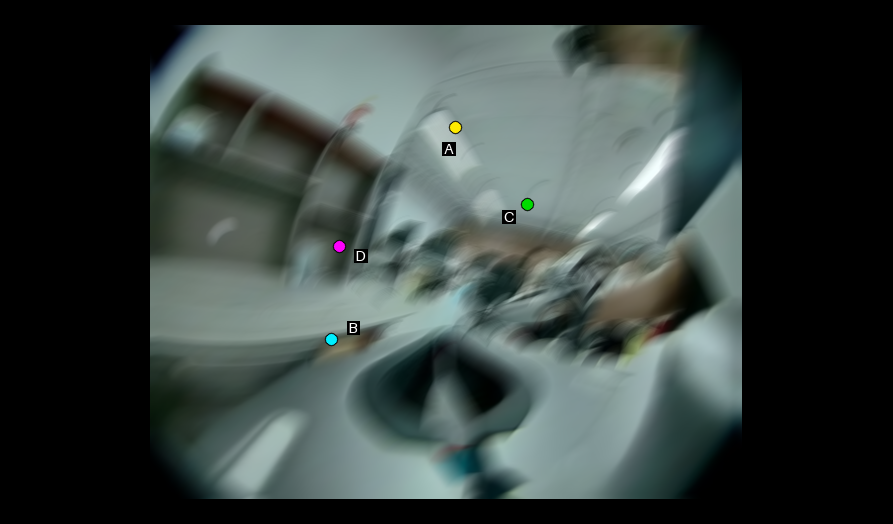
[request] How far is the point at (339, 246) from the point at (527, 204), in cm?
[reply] The straight-line distance between the point at (339, 246) and the point at (527, 204) is 421.0 centimeters.
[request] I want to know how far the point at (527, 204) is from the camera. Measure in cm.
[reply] The z-distance from the camera to the point at (527, 204) is 354.7 centimeters.
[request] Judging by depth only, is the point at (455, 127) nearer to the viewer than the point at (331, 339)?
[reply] no
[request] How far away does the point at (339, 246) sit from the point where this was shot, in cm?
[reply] The estimated depth of the point at (339, 246) from the camera is 62.9 centimeters.
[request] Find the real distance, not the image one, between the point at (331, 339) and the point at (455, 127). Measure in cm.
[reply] The actual distance between the point at (331, 339) and the point at (455, 127) is close to 280.8 centimeters.
